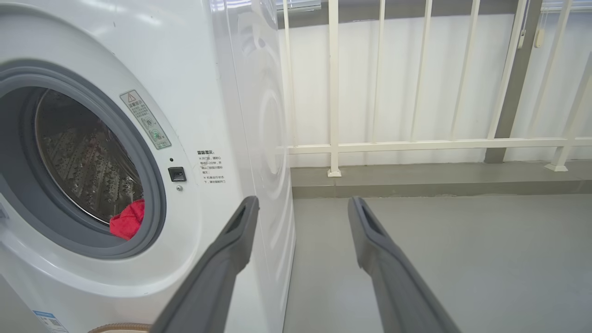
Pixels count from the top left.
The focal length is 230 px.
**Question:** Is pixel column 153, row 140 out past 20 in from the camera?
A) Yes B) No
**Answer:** B

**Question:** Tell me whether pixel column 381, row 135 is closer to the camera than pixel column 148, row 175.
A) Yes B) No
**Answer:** B

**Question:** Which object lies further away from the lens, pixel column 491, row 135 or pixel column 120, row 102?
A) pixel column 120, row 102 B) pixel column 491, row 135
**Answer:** B

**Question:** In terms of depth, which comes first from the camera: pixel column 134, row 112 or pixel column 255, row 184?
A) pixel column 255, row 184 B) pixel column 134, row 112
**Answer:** B

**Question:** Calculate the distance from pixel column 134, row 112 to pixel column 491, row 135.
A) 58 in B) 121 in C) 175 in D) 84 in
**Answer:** A

